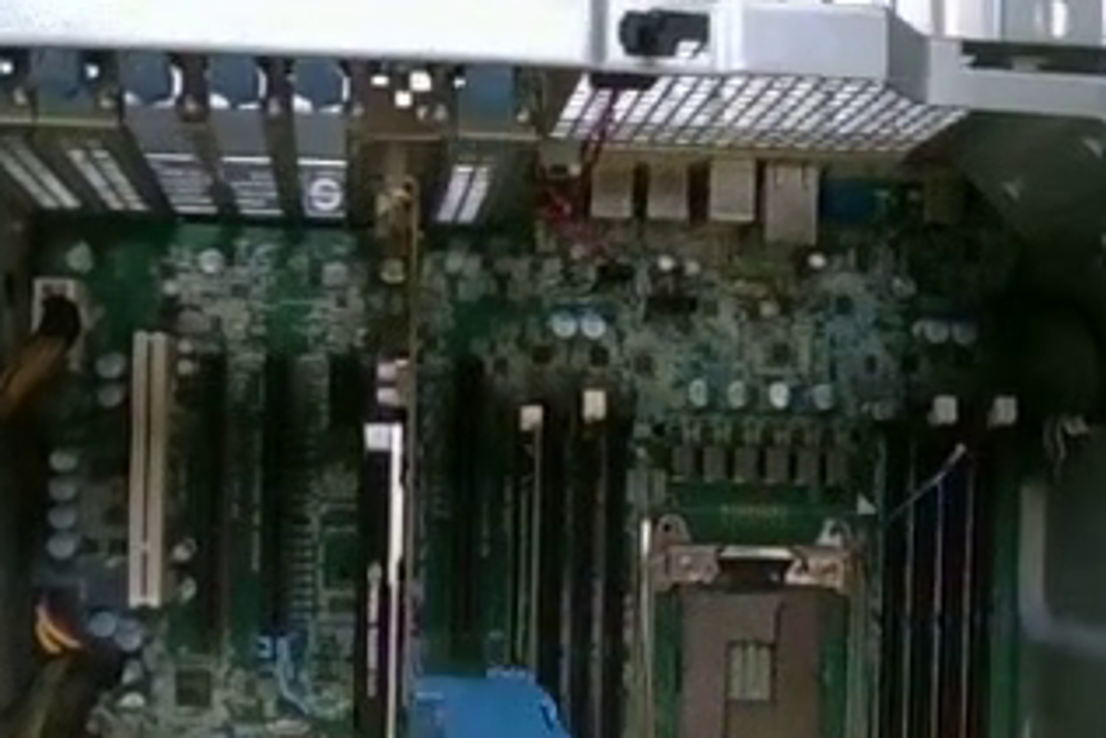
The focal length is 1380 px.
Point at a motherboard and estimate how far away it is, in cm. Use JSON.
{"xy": [677, 473], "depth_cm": 45.1}
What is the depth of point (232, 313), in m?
0.447
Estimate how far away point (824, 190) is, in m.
0.442
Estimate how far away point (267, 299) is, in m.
0.448
